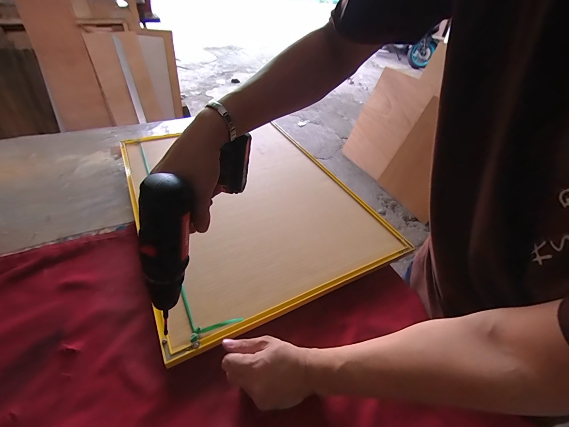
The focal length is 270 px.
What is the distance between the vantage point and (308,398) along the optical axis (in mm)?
370

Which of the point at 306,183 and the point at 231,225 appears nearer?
the point at 231,225

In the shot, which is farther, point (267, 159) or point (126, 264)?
point (267, 159)

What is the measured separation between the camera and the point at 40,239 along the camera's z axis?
0.55m

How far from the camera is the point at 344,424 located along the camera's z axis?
35.5cm

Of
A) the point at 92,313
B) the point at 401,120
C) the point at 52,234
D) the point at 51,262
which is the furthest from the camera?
the point at 401,120

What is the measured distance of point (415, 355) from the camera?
28.0 centimetres

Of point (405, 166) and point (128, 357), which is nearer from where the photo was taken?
point (128, 357)

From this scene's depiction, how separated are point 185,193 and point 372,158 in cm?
218.1

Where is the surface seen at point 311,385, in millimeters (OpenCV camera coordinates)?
(35, 226, 358)

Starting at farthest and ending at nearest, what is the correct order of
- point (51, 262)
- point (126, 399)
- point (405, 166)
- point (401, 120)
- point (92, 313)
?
point (401, 120) > point (405, 166) > point (51, 262) > point (92, 313) > point (126, 399)

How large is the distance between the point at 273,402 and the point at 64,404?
0.27 metres

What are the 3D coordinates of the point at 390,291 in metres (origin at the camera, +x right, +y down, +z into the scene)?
(0.209, 0.154, 0.535)

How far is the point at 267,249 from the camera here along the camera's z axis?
55.6 centimetres

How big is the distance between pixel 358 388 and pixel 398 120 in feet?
7.39

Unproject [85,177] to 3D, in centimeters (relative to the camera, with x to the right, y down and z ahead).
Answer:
(-52.1, -9.4, 71.1)

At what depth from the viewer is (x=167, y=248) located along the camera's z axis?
28.8 cm

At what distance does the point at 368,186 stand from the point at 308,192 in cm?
151.1

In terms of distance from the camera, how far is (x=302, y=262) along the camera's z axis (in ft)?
1.74

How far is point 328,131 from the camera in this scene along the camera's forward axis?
9.084 feet

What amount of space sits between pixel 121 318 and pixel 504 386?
0.49m

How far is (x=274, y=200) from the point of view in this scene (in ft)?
2.24

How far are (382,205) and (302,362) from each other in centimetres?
176.5
